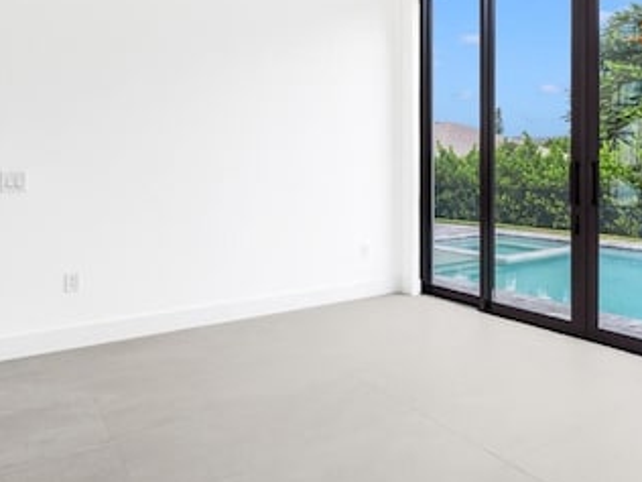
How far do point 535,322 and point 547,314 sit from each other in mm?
106

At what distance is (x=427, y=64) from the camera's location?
4.89 m

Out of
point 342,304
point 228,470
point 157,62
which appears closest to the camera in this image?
point 228,470

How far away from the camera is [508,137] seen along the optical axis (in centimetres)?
416

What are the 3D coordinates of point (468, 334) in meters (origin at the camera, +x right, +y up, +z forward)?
(1.01, -0.63, 3.82)

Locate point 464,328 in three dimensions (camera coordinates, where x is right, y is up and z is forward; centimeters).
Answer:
(102, -61, 397)

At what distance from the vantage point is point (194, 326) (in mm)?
4302

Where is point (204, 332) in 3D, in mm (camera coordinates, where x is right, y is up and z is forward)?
(-756, -608, 4168)

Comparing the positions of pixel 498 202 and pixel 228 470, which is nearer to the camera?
pixel 228 470

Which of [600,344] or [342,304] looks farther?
[342,304]

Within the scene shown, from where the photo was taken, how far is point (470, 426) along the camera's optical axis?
8.03 feet

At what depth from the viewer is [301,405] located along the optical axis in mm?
2804

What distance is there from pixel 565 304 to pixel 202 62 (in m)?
3.08

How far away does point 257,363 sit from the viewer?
347cm

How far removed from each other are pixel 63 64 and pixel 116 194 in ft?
2.83

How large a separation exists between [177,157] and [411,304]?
84.5 inches

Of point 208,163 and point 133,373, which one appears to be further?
point 208,163

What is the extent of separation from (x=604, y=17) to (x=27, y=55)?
355 cm

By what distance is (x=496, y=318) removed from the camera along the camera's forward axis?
4185 millimetres

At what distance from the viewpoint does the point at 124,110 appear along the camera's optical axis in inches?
157

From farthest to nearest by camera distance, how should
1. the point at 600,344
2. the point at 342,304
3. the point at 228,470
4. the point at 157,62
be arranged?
the point at 342,304
the point at 157,62
the point at 600,344
the point at 228,470

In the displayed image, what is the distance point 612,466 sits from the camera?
79.8 inches

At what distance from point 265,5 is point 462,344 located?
290 cm
